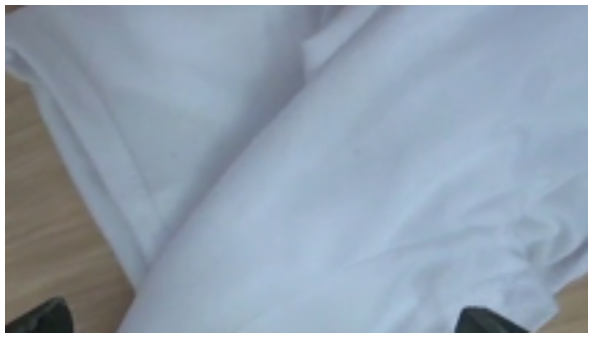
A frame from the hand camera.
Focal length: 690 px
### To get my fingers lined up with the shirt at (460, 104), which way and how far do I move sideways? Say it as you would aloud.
right: sixty-five millimetres

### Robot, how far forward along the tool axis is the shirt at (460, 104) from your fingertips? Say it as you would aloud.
one hundred five millimetres

